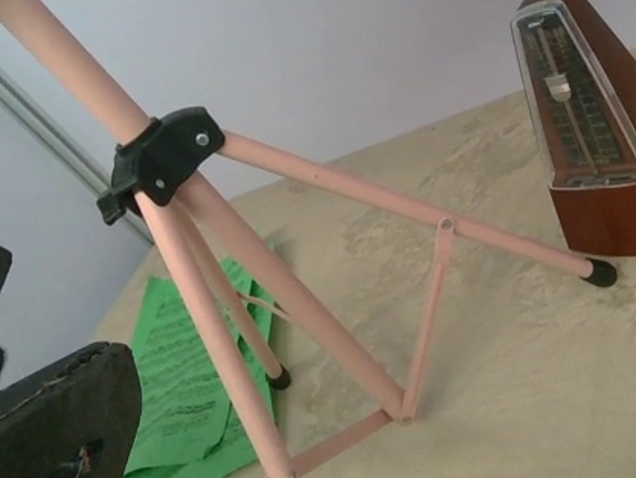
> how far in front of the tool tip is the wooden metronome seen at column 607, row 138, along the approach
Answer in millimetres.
Roughly 315 mm
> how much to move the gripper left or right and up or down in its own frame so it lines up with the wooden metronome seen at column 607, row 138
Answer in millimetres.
Right by 138 mm / down by 89 mm
